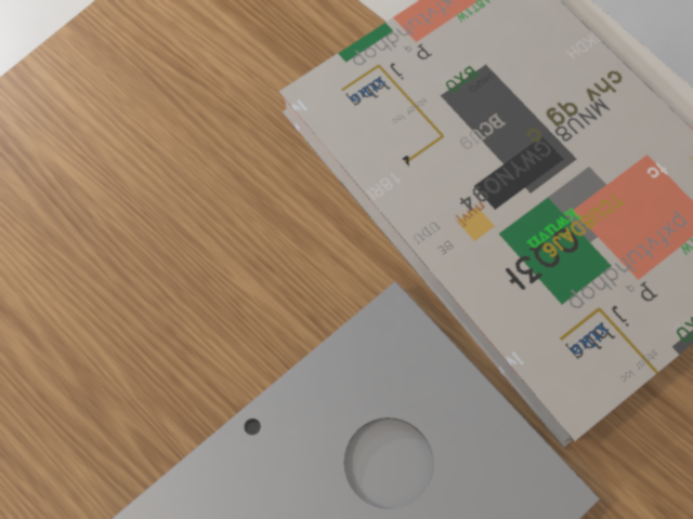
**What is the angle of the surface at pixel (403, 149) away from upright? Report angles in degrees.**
90

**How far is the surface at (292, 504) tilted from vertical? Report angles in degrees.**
90

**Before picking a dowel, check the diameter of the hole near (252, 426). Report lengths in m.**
0.007

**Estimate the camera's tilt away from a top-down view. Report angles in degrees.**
20

